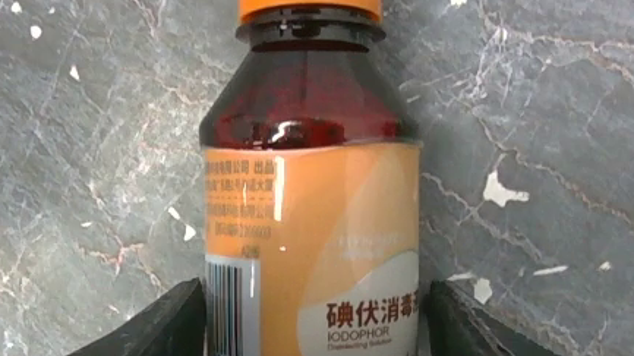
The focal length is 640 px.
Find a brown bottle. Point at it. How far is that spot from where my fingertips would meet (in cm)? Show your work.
Where the fingertips would meet: at (315, 293), depth: about 15.0 cm
Brown bottle: at (309, 145), depth: about 11.1 cm
Forward = object depth - fingertip depth = 11.1 - 15.0 = -3.9 cm
Right of the fingertips: about -0.1 cm
Down from the fingertips: about -3.0 cm
Straight-line distance = sqrt(forward^2 + right^2 + down^2) = sqrt((-3.9)^2 + (-0.1)^2 + (-3.0)^2) = 4.9 cm
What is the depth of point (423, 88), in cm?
15.0
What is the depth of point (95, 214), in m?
0.15
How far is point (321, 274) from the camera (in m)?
0.11
